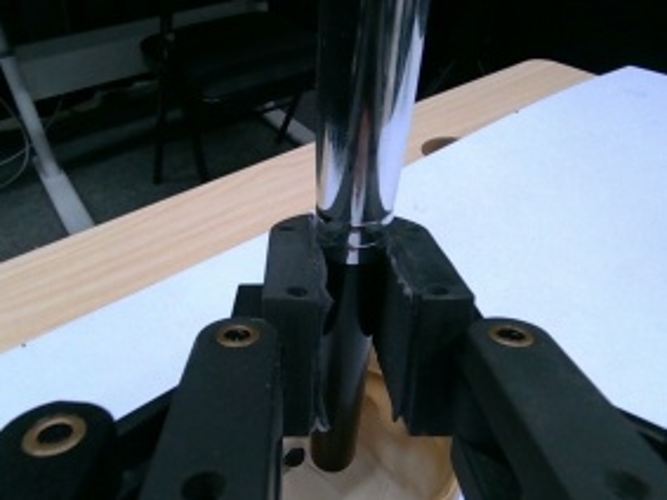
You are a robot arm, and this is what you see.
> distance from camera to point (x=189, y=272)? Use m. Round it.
About 0.28m.
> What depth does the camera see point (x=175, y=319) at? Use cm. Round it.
The camera is 26cm from point (x=175, y=319).
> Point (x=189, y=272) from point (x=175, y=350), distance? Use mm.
Somewhere around 55mm.
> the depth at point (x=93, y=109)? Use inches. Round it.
I'd estimate 70in.
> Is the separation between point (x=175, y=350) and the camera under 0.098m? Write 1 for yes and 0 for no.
0
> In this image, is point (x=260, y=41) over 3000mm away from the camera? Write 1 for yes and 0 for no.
0
